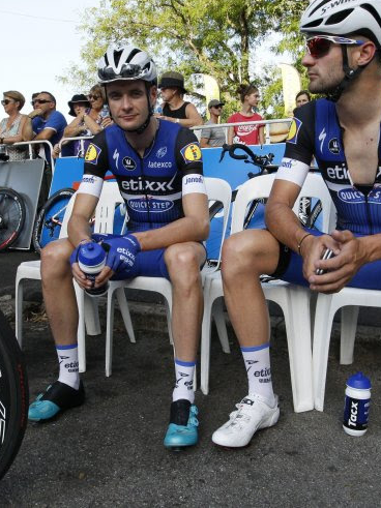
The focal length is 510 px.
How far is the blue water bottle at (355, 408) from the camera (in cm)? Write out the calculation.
Endpoints: (359, 372), (354, 436)
Actual size ≈ 26.9 cm
Apparent size = √((359 − 354)² + (436 − 372)²) = 64 px
Distance from the camera = focal length × actual size ÷ apparent size = 510 × 26.9 ÷ 64 = 214.4 cm
